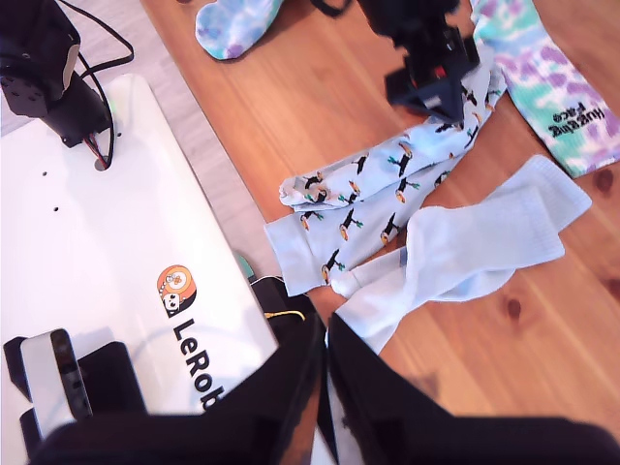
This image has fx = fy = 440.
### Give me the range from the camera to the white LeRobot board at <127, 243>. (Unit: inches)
Somewhere near 17.2 inches.

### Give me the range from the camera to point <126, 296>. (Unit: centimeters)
Depth: 41.7 centimeters.

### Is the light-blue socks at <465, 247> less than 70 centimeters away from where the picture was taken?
yes

